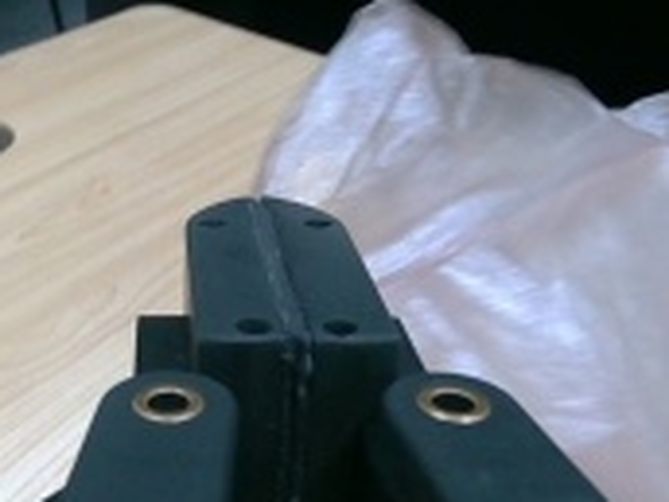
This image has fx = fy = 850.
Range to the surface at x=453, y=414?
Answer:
0.081 m
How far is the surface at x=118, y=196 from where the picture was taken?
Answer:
0.437 m
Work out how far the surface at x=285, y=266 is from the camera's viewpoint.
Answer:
0.100 m
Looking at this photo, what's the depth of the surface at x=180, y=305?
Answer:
0.372 m
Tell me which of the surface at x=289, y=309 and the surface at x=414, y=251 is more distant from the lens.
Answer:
the surface at x=414, y=251
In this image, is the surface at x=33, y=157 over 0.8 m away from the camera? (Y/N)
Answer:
N
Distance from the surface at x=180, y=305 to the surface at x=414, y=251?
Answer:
0.209 m
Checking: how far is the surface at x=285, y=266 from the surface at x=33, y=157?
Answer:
0.402 m
